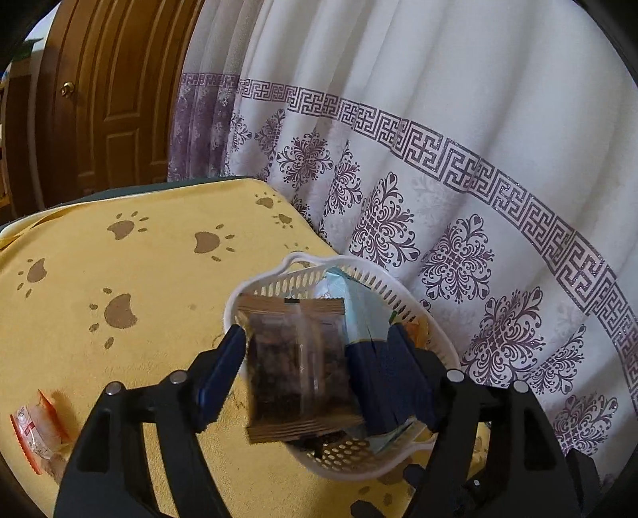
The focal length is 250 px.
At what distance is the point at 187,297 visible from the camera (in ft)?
0.735

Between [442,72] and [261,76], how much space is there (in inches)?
17.13

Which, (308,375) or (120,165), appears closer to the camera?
(308,375)

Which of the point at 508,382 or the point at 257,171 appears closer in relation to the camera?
the point at 508,382

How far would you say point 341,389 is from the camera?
0.408ft

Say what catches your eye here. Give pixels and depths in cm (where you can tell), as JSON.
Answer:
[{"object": "brown snack packet", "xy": [299, 367], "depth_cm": 12.1}, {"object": "red-and-white wrapped snack", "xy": [36, 430]}]

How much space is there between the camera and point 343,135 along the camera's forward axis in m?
0.427

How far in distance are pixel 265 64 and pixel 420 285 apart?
0.568 meters

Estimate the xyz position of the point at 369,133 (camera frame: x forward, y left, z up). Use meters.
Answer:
(0.332, -0.081, 0.198)

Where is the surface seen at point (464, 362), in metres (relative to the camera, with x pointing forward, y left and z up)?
(0.242, -0.180, -0.122)

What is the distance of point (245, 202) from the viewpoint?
38.2 centimetres

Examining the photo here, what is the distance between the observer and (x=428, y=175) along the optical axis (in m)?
0.236

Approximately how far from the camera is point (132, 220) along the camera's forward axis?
0.270 meters

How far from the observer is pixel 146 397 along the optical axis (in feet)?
0.198

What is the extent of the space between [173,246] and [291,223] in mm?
179

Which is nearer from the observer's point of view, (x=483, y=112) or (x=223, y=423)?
(x=223, y=423)

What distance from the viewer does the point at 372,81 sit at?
0.974ft

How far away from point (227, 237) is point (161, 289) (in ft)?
0.382
